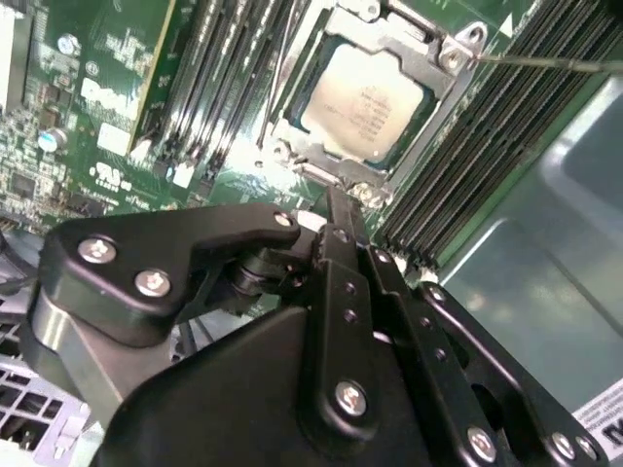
So is the dark-framed socket @ (450,60) further from the camera than 30 centimetres, would you say? no
Camera-to-spot at (155,289) range in centimetres? Don't use digits. seven centimetres
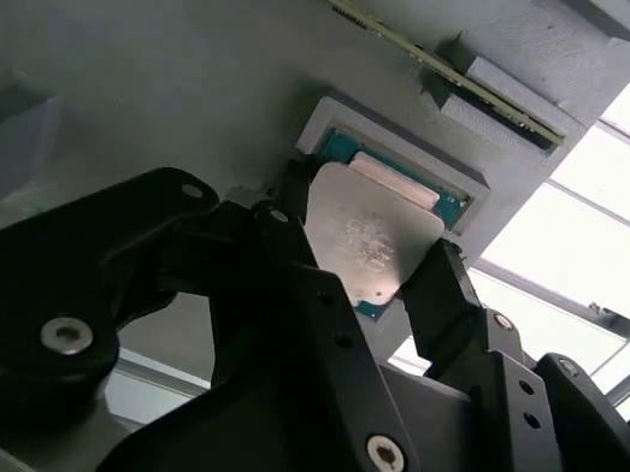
So is the cpu @ (372,232) further from the camera than 9 centimetres, would you say? yes
Camera-to-spot at (616,264) range in centimetres? Don't use digits. seventeen centimetres
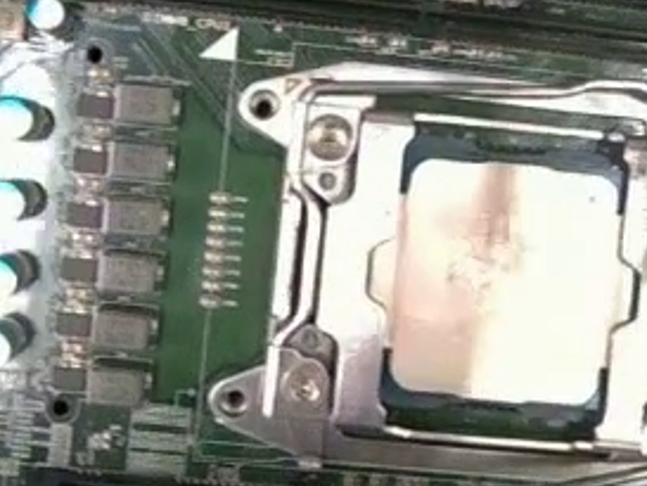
So is the cpu @ (491,278) further from the camera than 9 centimetres, would you say? yes
Camera-to-spot at (517,330) range in centimetres? Don't use digits. eighteen centimetres
